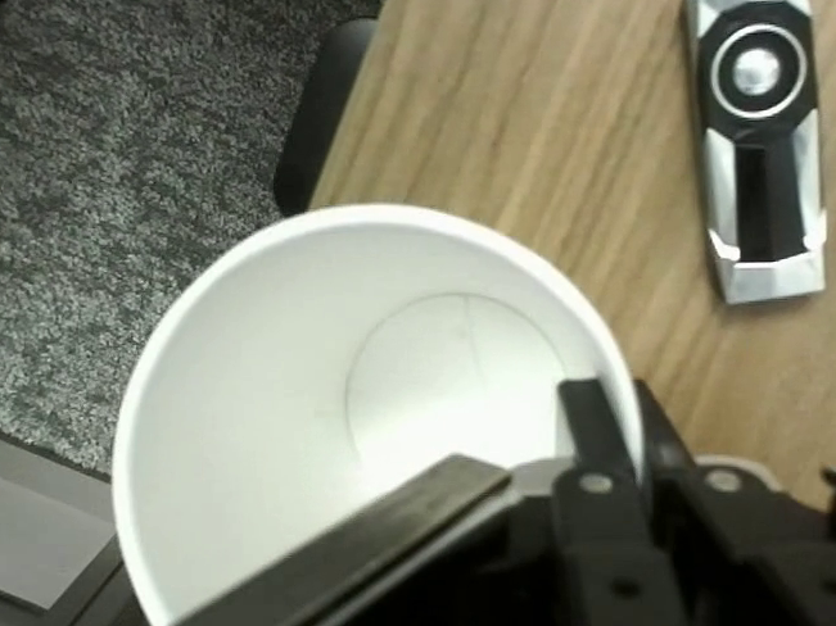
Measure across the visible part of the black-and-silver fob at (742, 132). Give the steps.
Actual size ≈ 2.8 cm
Endpoints: (699, 136), (818, 125)
Size in pixels = √((818 − 699)² + (136 − 125)²) = 120 px
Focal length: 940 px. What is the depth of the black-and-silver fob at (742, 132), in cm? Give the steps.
Distance = focal length × actual size / size in pixels = 940 × 2.8 / 120 = 21.9 cm
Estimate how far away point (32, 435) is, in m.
1.104
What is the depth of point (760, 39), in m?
0.225
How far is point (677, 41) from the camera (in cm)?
24.3
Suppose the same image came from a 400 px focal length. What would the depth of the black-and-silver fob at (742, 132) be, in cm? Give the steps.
Distance = focal length × actual size / size in pixels = 400 × 2.8 / 120 = 9.3 cm
